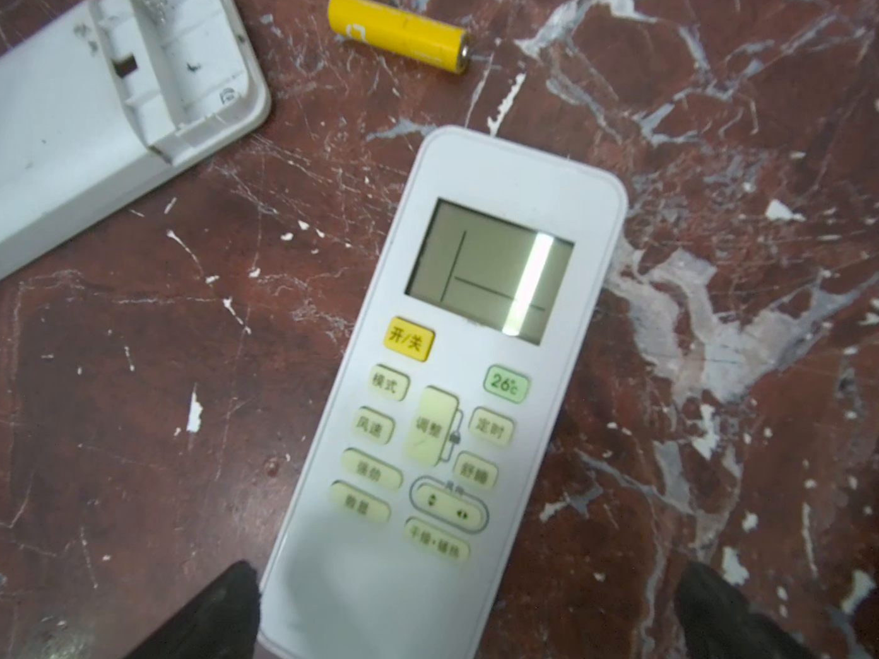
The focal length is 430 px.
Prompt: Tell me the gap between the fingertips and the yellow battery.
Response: 0.138 m

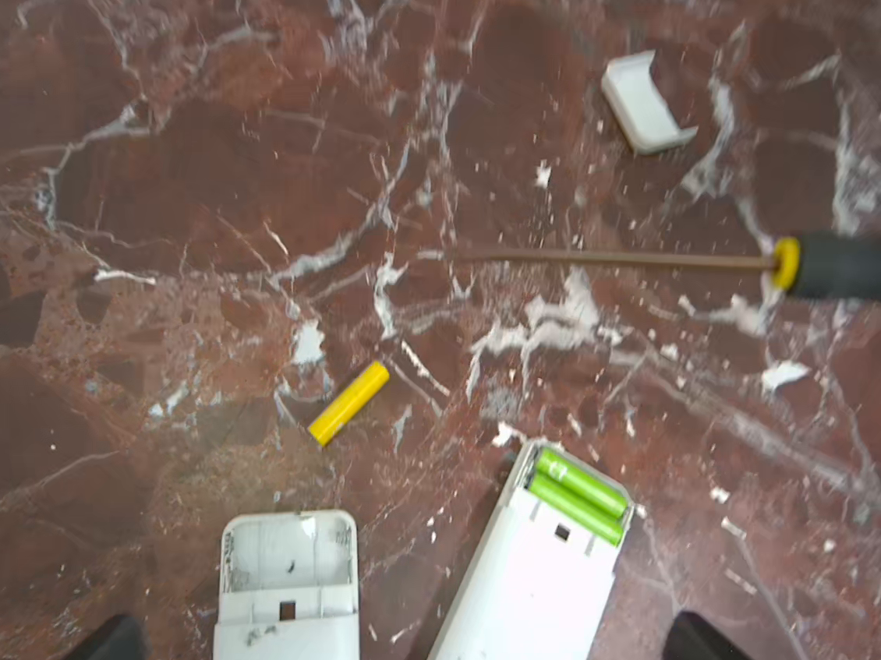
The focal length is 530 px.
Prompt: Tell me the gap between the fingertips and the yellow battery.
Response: 0.148 m

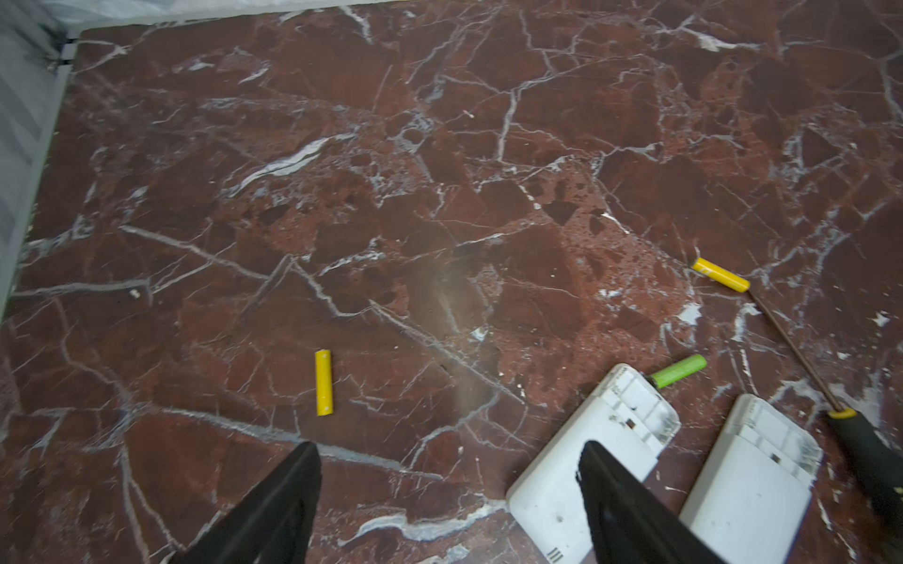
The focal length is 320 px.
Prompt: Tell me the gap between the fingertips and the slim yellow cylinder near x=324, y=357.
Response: 0.169 m

